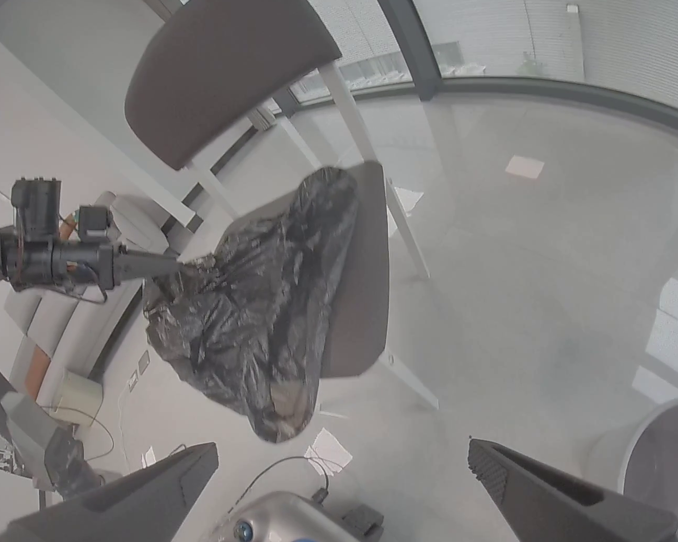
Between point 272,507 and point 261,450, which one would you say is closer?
point 272,507

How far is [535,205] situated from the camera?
710 millimetres

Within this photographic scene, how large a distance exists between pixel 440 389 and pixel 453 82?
149.5 cm

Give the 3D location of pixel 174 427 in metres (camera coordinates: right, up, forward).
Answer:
(-0.729, -0.663, 0.939)

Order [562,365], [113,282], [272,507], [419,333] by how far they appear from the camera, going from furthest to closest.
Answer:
[419,333]
[562,365]
[272,507]
[113,282]

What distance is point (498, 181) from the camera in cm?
82.6

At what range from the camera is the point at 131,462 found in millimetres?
961

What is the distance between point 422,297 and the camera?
2.423 ft

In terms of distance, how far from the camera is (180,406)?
99.0 cm

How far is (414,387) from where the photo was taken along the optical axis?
0.387 m

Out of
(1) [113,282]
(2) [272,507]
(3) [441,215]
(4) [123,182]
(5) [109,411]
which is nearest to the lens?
(1) [113,282]

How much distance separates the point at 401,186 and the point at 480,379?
2.511 feet

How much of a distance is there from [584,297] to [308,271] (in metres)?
0.659

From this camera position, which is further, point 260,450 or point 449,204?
point 449,204

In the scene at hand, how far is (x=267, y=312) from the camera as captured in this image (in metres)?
0.304

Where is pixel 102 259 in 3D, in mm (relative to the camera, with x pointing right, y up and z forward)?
(-250, 21, 230)

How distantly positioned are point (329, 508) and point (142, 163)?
7.753ft

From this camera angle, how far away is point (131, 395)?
4.109 feet

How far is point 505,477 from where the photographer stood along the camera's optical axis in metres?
0.062

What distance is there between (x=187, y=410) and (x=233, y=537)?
76.9cm

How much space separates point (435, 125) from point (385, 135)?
0.261 meters

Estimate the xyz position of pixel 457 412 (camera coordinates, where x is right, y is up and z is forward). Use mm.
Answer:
(274, -315, 530)

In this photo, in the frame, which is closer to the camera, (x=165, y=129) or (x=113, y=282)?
(x=113, y=282)
